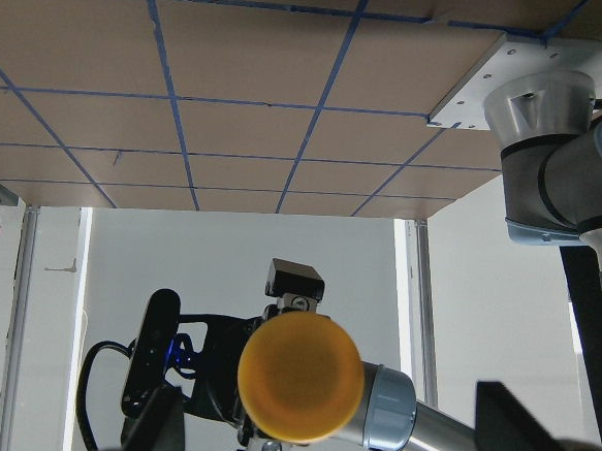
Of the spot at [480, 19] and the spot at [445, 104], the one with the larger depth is the spot at [445, 104].
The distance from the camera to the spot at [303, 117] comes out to eighty-four centimetres.
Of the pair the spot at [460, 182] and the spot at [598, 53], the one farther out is the spot at [460, 182].
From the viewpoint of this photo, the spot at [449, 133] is ninety-one centimetres away.
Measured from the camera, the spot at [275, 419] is twenty-four centimetres away.
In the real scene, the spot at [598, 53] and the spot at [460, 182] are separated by fifty-seven centimetres, point to point.
